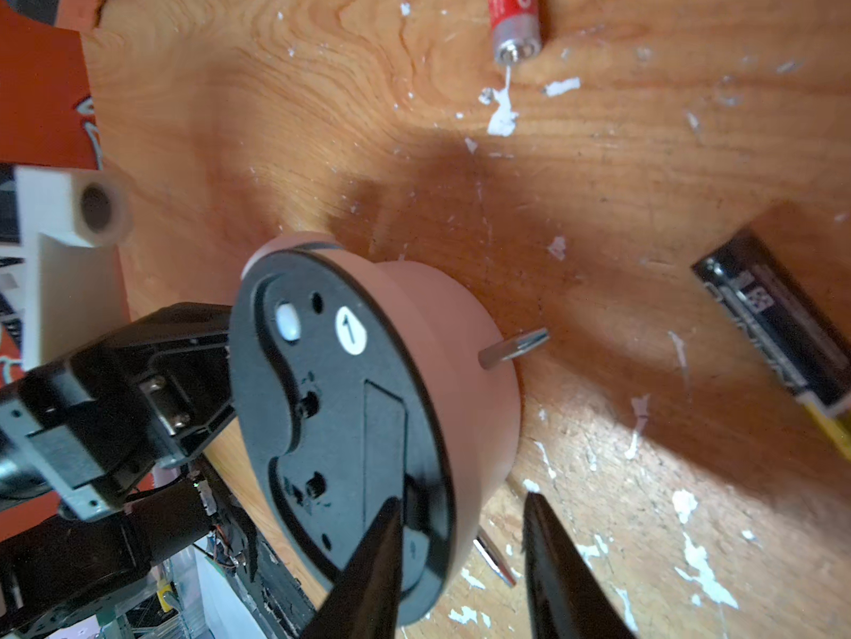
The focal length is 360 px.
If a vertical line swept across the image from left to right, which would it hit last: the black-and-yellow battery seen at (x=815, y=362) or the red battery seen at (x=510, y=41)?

The black-and-yellow battery

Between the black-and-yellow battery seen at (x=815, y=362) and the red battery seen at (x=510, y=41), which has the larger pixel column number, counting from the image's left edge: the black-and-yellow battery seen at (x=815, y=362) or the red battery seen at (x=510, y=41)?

The black-and-yellow battery

